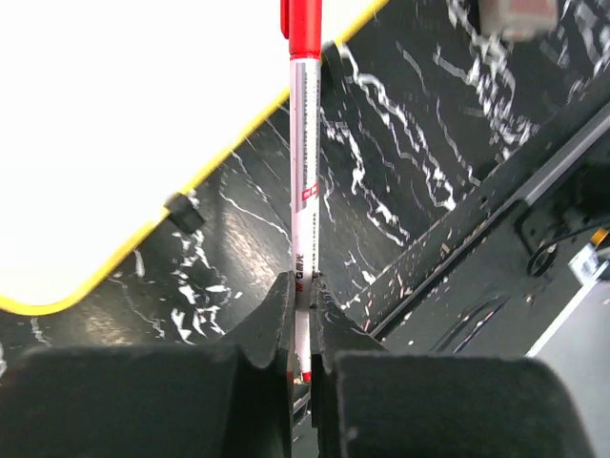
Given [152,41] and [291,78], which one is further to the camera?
[152,41]

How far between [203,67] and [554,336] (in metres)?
0.40

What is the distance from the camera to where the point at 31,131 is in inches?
6.92

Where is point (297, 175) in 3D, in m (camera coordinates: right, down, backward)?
(-0.003, -0.020, -0.132)

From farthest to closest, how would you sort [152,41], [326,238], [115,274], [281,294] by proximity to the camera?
[326,238] > [115,274] > [152,41] > [281,294]

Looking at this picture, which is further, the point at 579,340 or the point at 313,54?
the point at 579,340

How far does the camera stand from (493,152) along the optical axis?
35.6cm

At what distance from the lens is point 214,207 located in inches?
10.66

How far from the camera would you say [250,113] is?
9.73 inches

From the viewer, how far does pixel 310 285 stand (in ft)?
0.47

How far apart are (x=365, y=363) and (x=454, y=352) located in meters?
0.34

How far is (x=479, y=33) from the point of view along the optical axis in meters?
0.35

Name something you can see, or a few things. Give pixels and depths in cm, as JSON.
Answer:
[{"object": "red marker", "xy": [305, 172], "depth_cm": 13.1}]

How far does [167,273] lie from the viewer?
0.26m

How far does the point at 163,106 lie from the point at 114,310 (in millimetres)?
138

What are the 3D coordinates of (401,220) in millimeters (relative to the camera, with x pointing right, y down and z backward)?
(82, -10, -321)

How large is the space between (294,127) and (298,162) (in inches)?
0.48

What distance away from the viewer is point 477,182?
1.143 ft
